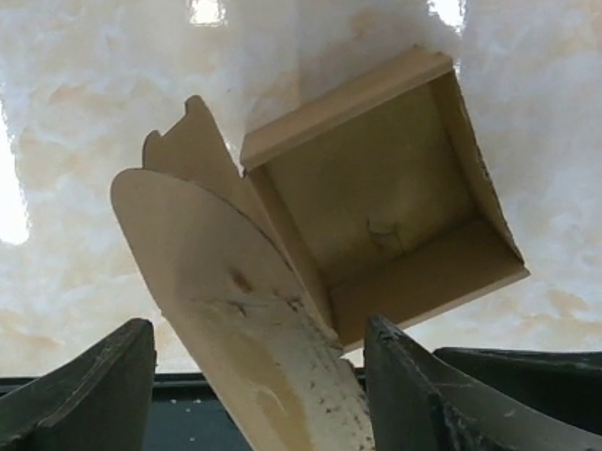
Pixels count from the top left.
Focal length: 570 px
What's the z-distance of the spot at pixel <571, 360> from the camera, in cm? Return JSON.
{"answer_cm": 17.1}
How much larger is the depth of the spot at pixel <592, 227> than that of the spot at pixel <322, 393>, in cm? Return JSON.
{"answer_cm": 19.8}
Seen from the camera, which is farther off, the spot at pixel <147, 312> or the spot at pixel <388, 377>? Return JSON.
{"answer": "spot at pixel <147, 312>"}
what's the real distance the spot at pixel <147, 312> to the spot at pixel <571, 360>
(Unit: cm) Return JSON.
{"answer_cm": 24.7}
What's the camera's distance to the spot at pixel <563, 144>, in cm? Return JSON.
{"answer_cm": 32.8}
Can you measure the spot at pixel <563, 144> to the spot at pixel <322, 393>, in cm? Return JSON.
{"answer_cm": 24.1}
